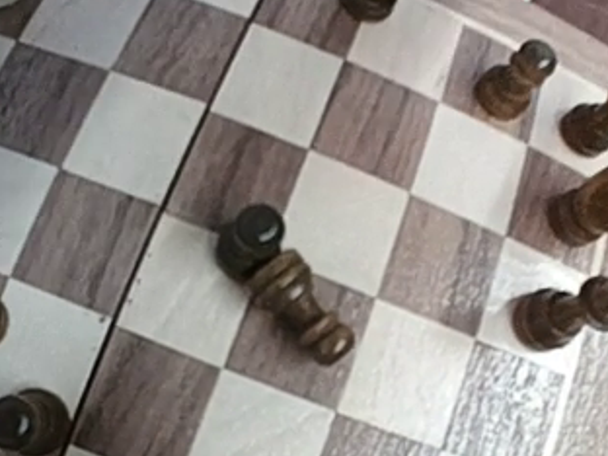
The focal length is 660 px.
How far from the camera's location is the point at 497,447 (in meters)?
0.161

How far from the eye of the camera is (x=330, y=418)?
155mm

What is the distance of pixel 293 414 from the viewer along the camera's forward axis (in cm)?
15.4

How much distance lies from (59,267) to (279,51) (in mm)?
83

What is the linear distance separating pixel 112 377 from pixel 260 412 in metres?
0.037

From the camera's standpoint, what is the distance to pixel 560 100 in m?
0.194

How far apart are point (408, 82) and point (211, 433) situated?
110 mm

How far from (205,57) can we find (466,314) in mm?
99

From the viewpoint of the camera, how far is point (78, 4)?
174mm

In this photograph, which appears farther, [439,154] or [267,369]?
[439,154]

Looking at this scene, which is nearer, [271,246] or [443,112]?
[271,246]

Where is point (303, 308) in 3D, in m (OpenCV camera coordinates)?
(0.000, 0.018, 0.149)

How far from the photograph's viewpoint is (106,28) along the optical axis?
0.567ft

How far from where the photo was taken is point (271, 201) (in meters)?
0.167

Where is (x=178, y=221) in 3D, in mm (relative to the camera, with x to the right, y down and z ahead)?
(-31, -2, 161)

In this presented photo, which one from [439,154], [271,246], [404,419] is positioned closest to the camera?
[271,246]

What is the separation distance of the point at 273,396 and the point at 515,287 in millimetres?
73

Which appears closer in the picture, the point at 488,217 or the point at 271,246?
the point at 271,246

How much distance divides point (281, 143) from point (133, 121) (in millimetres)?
39

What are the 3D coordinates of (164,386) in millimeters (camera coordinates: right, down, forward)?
(-33, 37, 150)

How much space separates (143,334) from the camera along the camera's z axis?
15.2 centimetres

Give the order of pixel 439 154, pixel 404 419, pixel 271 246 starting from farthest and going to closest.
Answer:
pixel 439 154
pixel 404 419
pixel 271 246

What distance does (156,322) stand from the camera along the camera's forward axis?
0.154 m
